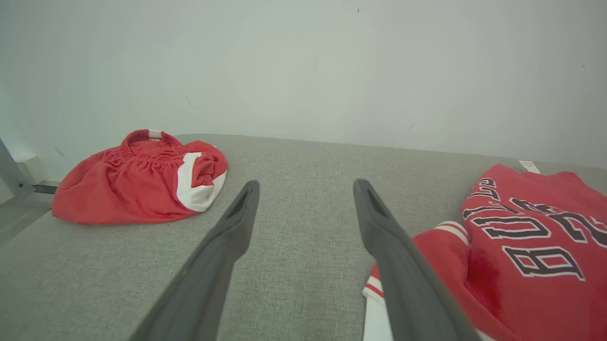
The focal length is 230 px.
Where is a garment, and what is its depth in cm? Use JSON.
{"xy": [148, 181], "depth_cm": 25.5}
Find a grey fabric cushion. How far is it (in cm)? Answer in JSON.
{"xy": [87, 273], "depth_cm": 19.3}
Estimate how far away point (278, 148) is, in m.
0.41
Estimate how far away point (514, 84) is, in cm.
52.9
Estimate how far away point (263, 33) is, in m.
0.50
